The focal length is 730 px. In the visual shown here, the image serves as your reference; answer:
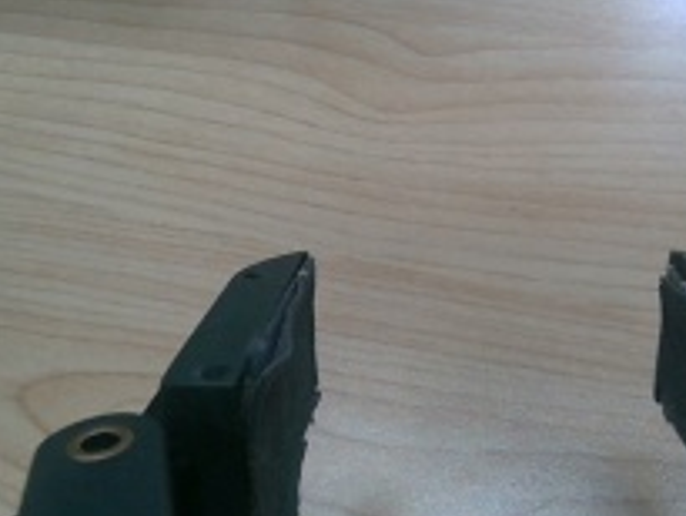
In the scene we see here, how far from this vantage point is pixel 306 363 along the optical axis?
0.095 m

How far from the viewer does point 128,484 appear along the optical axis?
0.207 feet

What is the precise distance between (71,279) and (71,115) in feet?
0.199

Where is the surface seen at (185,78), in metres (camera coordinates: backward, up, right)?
(-0.210, 0.050, -0.043)

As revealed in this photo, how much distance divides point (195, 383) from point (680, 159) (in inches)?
5.22

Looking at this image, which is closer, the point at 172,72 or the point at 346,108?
the point at 346,108

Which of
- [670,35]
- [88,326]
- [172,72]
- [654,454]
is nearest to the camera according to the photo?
[654,454]

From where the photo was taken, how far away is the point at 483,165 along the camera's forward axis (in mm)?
169

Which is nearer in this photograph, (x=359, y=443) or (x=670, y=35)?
(x=359, y=443)

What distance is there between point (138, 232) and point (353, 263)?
5.2 cm

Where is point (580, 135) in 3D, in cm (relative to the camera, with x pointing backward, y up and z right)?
(-17.0, 2.9, 5.7)

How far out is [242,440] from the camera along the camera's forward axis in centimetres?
7.1

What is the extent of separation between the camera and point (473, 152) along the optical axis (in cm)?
17.2

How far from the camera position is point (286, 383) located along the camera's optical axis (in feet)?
0.276

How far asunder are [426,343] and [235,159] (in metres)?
0.074

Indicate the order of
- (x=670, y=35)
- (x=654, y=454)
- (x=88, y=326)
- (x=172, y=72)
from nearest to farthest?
(x=654, y=454)
(x=88, y=326)
(x=670, y=35)
(x=172, y=72)

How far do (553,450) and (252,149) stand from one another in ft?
0.348

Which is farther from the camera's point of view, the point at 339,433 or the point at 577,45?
the point at 577,45

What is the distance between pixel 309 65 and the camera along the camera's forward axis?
0.673ft

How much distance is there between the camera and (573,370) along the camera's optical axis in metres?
0.131

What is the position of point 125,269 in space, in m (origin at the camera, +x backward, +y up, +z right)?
(-0.168, -0.003, -0.047)

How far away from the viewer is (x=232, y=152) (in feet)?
0.613

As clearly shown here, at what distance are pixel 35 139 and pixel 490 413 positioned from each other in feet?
0.474
